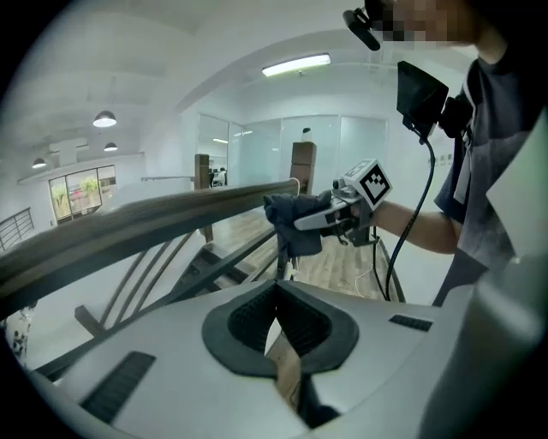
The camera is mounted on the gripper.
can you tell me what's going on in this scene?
someone is standing by a wooden handrail next to a staircase, holding a gripper device with a black and white marker on it. a dark cloth is at the end of the device, over the rail. the space around them has white walls, glass panels and a wood-look floor.
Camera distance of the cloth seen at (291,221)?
0.22 meters
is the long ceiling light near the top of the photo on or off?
the long ceiling light is on.
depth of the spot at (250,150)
3.09 meters
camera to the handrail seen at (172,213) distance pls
0.18 meters
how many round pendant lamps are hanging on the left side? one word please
three
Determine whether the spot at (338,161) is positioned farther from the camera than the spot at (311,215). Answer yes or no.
yes
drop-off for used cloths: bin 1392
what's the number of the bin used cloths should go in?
used cloths should go in bin 1392.
